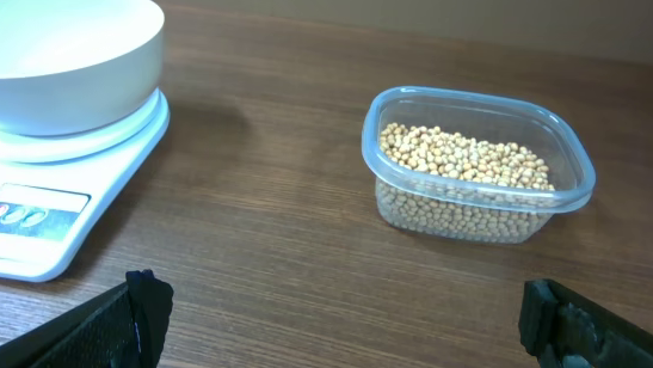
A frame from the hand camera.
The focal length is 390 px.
Is the white bowl seen at x=67, y=41 out of reach for the gripper fingertips if they can only go 0.66 m in a straight line? Answer yes or no.

No

Which way sideways should the white scale seen at x=45, y=181 move so that it sits halfway across the photo horizontally?

Right

Against the white scale seen at x=45, y=181, is the white bowl seen at x=67, y=41 down or up in the picture?

Up

